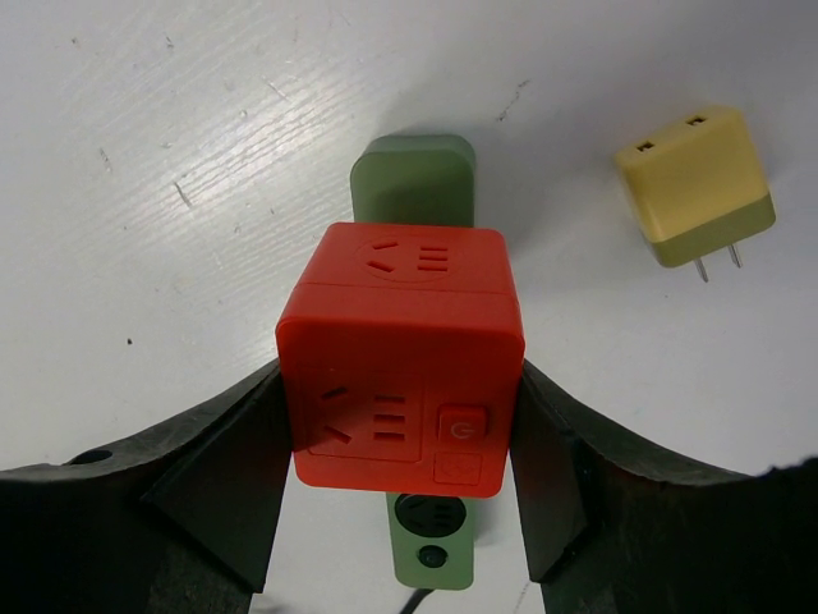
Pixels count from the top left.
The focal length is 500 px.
**Question:** Which horizontal direction in the camera image points from the yellow plug toward the red cube socket: left or right?
**Answer:** Left

**Question:** If the photo were rotated a quarter turn clockwise, would the yellow plug end up nearer the bottom or top?
**Answer:** Bottom

**Question:** Reading the image line by line, starting at the top like a page of text, which of the red cube socket or the yellow plug comes later?
**Answer:** The red cube socket

